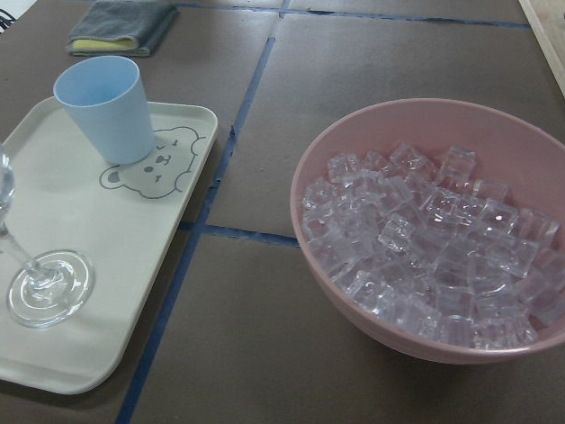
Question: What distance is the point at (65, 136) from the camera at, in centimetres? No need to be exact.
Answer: 46 cm

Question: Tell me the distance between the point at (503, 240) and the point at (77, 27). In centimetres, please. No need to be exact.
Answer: 61 cm

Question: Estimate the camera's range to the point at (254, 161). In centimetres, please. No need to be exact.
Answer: 43 cm

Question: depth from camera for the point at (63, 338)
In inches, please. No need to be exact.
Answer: 13 in

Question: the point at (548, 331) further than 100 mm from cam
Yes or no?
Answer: yes

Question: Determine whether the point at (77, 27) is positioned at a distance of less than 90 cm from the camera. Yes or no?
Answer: yes

